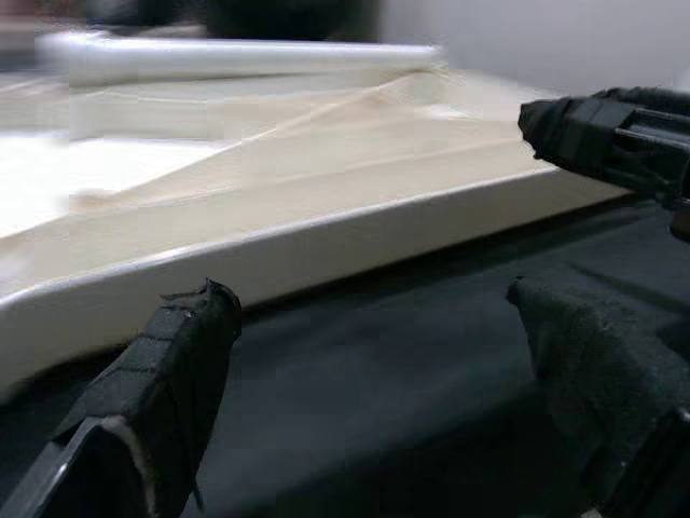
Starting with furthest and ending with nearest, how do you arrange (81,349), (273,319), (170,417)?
(273,319)
(81,349)
(170,417)

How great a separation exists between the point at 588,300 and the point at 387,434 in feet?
0.321

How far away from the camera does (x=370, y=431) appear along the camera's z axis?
15.6 centimetres

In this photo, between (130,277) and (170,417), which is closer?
(170,417)

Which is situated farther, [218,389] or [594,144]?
[594,144]

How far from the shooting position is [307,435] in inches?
6.08

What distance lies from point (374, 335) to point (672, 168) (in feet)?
0.402

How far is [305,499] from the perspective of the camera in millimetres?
139

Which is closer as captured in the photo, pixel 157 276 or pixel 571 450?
pixel 571 450

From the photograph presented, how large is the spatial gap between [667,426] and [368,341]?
0.437 feet

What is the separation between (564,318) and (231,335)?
6.6cm

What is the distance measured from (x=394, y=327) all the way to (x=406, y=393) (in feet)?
0.113

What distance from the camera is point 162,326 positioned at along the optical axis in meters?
0.075

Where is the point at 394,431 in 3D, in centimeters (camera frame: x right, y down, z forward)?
(1.7, 6.1, 15.7)

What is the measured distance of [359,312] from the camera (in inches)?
7.97

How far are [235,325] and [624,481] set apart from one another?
0.076m

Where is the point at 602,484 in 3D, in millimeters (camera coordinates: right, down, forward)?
(40, 35, 69)

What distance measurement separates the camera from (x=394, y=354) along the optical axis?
0.184m

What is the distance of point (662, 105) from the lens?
147 mm

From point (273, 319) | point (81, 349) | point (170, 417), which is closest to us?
point (170, 417)

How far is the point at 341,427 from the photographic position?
15.7cm

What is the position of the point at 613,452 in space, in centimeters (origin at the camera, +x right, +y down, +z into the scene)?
(4.1, 3.0, 6.8)

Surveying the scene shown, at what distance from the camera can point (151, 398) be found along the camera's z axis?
6.3 cm
